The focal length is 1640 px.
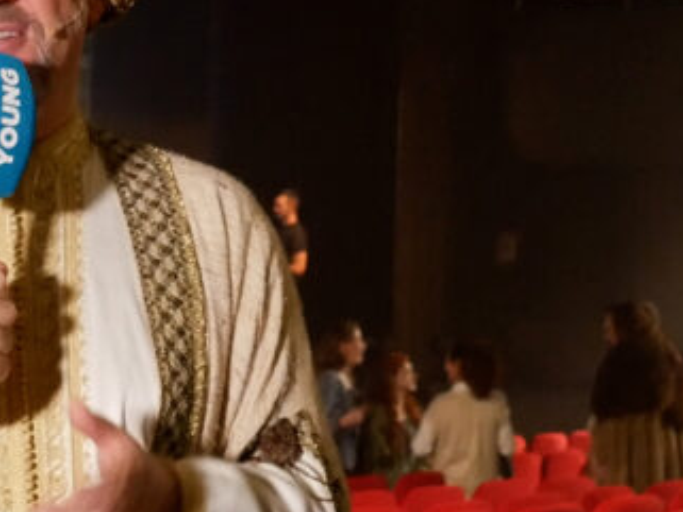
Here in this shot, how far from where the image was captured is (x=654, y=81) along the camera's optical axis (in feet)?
49.0

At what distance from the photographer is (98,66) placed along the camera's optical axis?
11327 mm

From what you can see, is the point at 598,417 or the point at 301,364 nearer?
the point at 301,364

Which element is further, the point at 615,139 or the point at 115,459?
the point at 615,139

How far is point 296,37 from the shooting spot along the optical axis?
484 inches

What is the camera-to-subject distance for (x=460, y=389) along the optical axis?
704cm

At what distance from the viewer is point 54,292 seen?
1347 mm

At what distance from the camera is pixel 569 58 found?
14.9m

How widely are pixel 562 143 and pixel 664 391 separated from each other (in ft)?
28.0

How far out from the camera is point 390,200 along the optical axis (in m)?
13.0

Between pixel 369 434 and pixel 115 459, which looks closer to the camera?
pixel 115 459

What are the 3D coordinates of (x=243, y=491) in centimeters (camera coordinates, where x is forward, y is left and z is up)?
(125, 7, -18)

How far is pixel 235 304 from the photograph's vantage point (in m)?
1.39

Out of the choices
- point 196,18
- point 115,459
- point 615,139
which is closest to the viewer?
point 115,459

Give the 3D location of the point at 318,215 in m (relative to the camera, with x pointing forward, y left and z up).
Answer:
(12.39, 0.18, 0.31)

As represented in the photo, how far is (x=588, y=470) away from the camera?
7921 mm

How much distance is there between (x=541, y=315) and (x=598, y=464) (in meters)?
9.05

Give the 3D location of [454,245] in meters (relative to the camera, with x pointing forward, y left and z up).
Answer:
(14.20, -0.95, 0.09)

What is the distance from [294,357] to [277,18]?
1093cm

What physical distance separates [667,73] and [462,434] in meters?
8.71

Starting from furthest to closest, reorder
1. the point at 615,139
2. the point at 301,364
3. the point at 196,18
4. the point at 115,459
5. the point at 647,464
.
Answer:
the point at 615,139, the point at 196,18, the point at 647,464, the point at 301,364, the point at 115,459

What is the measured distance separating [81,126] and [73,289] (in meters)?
0.16

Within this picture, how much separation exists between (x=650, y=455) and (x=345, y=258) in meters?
5.99
